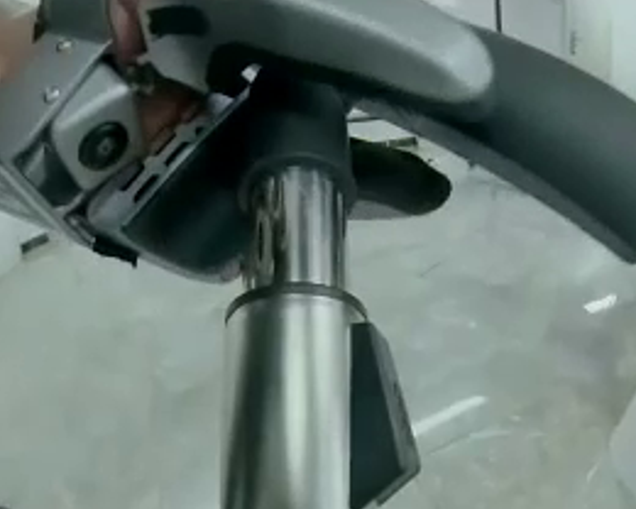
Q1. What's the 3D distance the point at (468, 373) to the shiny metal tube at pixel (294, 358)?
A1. about 0.732 m

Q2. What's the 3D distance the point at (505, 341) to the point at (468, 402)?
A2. about 0.237 m

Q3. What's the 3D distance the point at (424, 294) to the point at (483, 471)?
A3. about 0.599 m

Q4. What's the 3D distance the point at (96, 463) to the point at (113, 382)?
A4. about 0.270 m

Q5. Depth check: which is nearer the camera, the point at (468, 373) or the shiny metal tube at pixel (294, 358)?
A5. the shiny metal tube at pixel (294, 358)

